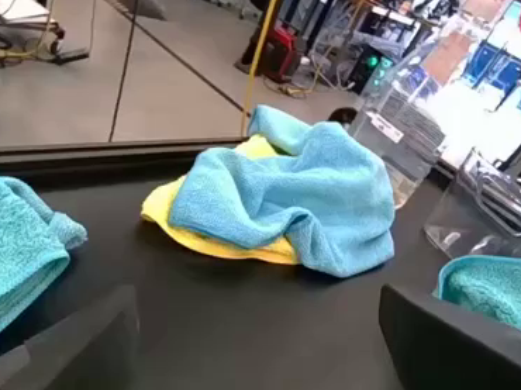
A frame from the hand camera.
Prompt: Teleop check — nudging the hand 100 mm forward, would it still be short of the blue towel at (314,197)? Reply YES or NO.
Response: YES

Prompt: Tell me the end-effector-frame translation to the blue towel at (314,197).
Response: 7.2 cm right, 5.0 cm down and 27.7 cm forward

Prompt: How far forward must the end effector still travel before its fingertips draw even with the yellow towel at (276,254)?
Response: Approximately 24.3 cm

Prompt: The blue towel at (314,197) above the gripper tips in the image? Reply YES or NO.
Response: YES

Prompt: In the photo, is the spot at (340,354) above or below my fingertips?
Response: Below

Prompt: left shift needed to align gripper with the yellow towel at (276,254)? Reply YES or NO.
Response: NO

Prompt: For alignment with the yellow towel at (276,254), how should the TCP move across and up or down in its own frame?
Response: 3.7 cm right and 8.7 cm down

